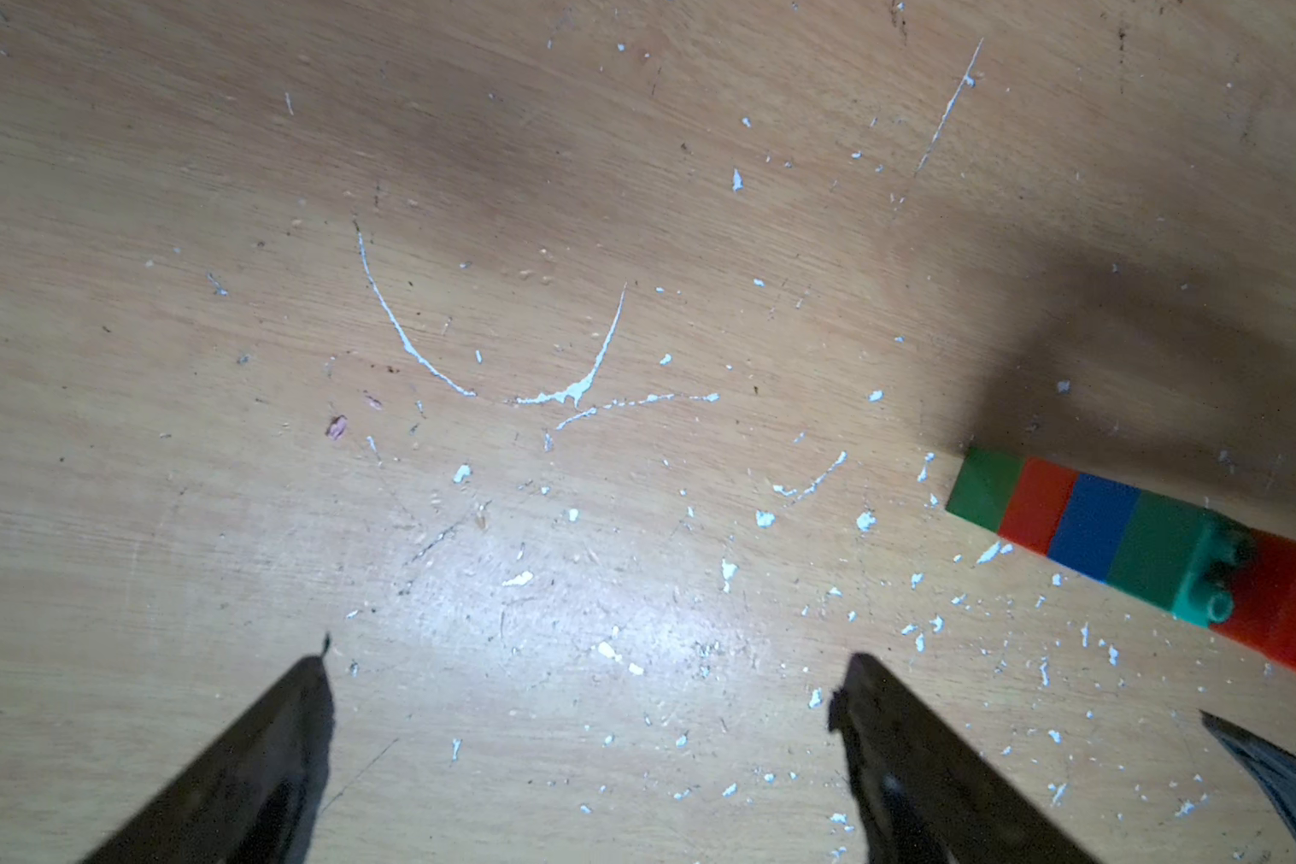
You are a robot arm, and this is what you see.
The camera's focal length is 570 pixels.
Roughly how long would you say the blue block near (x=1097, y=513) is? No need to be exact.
about 31 millimetres
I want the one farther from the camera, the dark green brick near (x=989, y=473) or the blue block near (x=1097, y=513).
the dark green brick
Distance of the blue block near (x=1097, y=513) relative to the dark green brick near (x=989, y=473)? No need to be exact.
about 53 millimetres
